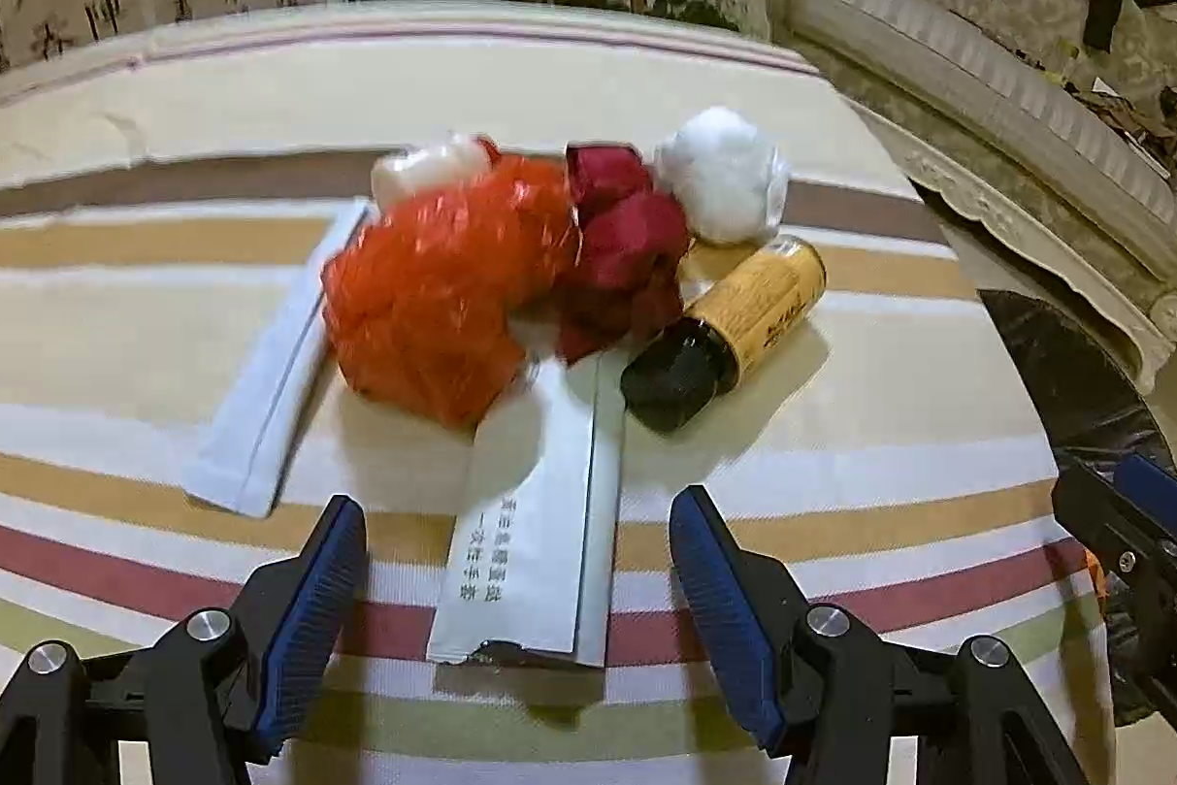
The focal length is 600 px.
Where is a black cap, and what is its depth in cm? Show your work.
Location: (678, 375)
Opposite edges: (632, 414), (718, 339)
Apparent size = sqrt((718 - 632)^2 + (414 - 339)^2) = 114 px
Actual size ≈ 2.7 cm
Depth = focal length * actual size / apparent size = 600 * 2.7 / 114 = 14.2 cm
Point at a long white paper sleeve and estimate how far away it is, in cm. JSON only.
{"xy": [539, 550], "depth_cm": 11.1}
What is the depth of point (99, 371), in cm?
14.4
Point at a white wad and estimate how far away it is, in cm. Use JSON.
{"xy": [723, 181], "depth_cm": 17.0}
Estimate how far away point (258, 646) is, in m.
0.072
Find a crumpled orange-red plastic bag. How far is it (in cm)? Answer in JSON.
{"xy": [441, 298], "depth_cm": 11.7}
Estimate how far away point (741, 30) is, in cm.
134.3
